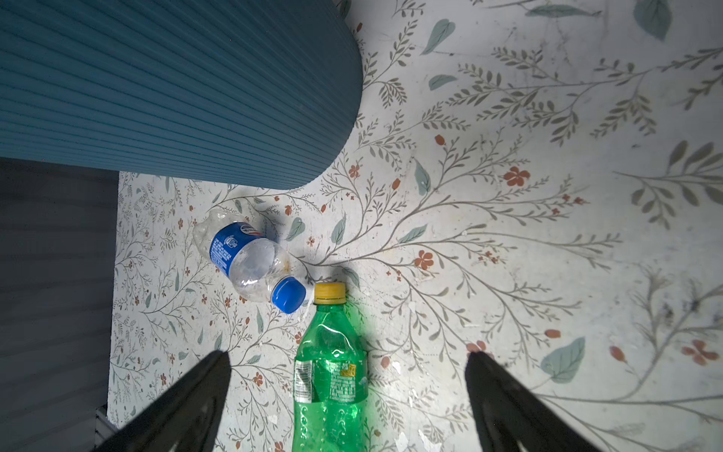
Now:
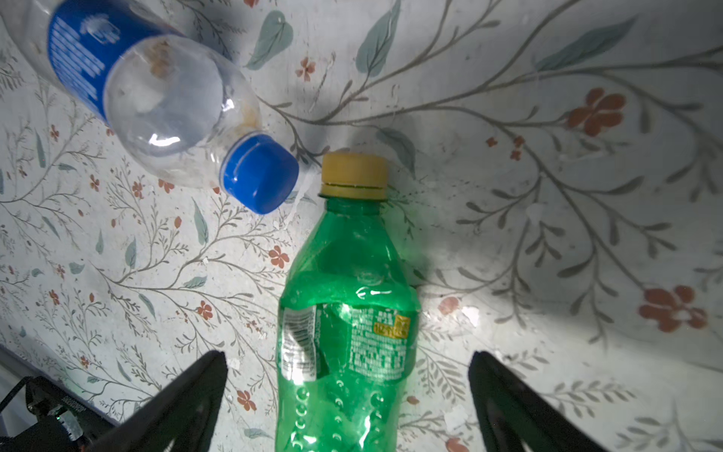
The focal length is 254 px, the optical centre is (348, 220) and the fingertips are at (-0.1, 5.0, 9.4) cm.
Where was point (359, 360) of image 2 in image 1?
[333, 392]
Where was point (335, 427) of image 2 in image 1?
[322, 435]
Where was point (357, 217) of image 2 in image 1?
[331, 313]
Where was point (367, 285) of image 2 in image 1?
[337, 348]
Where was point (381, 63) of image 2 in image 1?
[341, 239]
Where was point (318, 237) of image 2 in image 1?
[313, 324]
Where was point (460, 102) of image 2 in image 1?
[373, 256]
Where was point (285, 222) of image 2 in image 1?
[303, 317]
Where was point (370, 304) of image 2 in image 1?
[339, 359]
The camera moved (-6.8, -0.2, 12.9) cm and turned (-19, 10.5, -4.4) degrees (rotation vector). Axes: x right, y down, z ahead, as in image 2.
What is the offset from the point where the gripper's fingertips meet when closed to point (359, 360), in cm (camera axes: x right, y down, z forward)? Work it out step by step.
Same point in image 1: (333, 392)
Lens distortion: small
Corrected for the turn = (333, 392) rotated by (19, -10.5, 4.4) degrees = (282, 289)
Shift in x = 282 - 359 = -77 px
Pixels from centre = 282 - 348 = -66 px
Depth = (focal length · move right - pixels from centre · move ahead) / shift = (254 · (-6.8) - (-66) · 12.9) / (-77) = (-1727.2 - (-851.4)) / (-77) = -875.8 / (-77) = 11.4 cm
Right of the camera ≈ 0.5 cm
Down from the camera ≈ 5.9 cm
From the fingertips = (right, down, depth) - fingertips = (0.5, 5.9, 11.4) - (-0.1, 5.0, 9.4) = (0.6, 0.9, 2.0) cm
Between the fingers? maybe
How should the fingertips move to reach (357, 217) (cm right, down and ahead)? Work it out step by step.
Same point in image 1: (331, 313)
Lens distortion: small
Corrected for the turn = (331, 313) rotated by (19, -10.5, 4.4) degrees = (282, 223)
Shift in x = 282 - 357 = -75 px
Pixels from centre = 282 - 348 = -66 px
Depth = (focal length · move right - pixels from centre · move ahead) / shift = (254 · (-6.8) - (-66) · 12.9) / (-75) = (-1727.2 - (-851.4)) / (-75) = -875.8 / (-75) = 11.7 cm
Right of the camera = (x - centre x) · depth / focal length = (357 - 348) · 11.7 / 254 = 0.4 cm
Down from the camera = (y - centre y) · depth / focal length = (217 - 220) · 11.7 / 254 = -0.1 cm
From the fingertips = (right, down, depth) - fingertips = (0.4, -0.1, 11.7) - (-0.1, 5.0, 9.4) = (0.5, -5.1, 2.3) cm
Between the fingers? no
